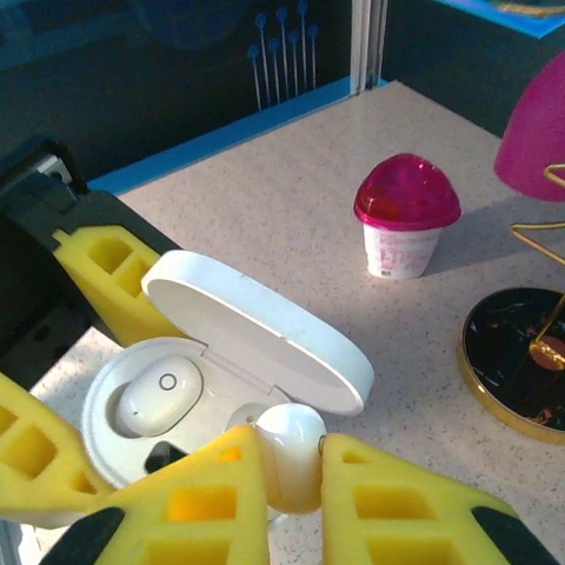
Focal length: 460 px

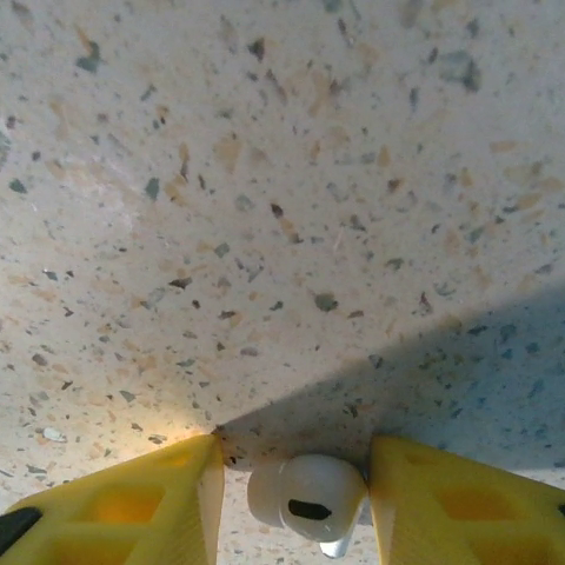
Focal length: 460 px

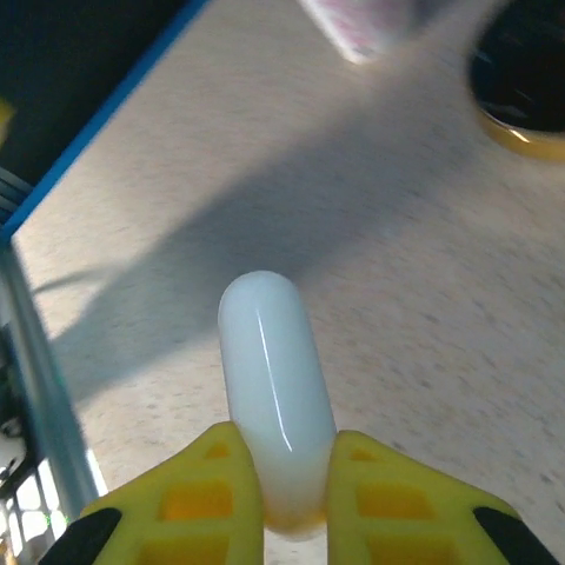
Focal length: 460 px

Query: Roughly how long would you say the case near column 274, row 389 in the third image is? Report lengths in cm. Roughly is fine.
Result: 6 cm
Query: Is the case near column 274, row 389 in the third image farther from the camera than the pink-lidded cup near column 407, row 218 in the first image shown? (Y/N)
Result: N
